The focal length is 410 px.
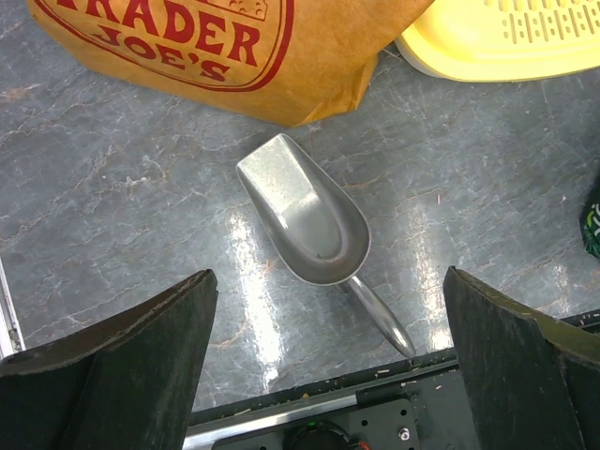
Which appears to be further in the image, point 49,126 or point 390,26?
point 49,126

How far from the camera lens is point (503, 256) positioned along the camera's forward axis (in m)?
0.397

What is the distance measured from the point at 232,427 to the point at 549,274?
356mm

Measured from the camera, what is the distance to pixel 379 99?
387 mm

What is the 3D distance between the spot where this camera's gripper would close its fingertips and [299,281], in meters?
0.248

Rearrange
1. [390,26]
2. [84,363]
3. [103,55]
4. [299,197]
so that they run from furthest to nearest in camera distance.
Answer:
[299,197], [103,55], [390,26], [84,363]

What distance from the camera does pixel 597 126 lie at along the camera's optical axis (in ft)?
1.288

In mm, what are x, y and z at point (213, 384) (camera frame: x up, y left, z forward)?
(-154, 83, 397)

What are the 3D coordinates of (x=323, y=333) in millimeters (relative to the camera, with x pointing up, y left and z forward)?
(-106, -24, 397)

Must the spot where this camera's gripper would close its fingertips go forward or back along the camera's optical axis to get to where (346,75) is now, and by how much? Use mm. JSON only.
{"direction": "forward", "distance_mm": 125}

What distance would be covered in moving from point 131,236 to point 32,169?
0.105 metres

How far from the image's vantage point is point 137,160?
38.6 centimetres

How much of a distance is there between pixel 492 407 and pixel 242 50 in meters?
0.250

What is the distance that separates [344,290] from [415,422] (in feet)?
0.501

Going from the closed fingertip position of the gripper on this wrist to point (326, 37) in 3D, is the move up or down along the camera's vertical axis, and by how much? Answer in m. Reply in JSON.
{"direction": "up", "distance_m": 0.138}

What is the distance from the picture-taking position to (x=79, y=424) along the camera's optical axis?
0.234ft

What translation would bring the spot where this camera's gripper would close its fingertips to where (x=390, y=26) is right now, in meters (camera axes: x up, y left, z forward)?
(0.140, -0.044, 0.094)

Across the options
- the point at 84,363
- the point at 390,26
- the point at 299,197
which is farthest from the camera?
the point at 299,197

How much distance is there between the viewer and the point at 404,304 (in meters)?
0.397

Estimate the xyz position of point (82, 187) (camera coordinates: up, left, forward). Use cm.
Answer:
(3.4, 19.8, 38.6)

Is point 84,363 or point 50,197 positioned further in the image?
point 50,197

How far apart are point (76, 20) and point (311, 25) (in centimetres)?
15.5

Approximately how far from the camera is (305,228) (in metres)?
0.391

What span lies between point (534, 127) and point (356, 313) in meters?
0.261

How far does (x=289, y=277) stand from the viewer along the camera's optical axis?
39.3 centimetres

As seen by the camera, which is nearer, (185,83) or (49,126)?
(185,83)

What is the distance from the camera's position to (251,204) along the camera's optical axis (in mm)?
390
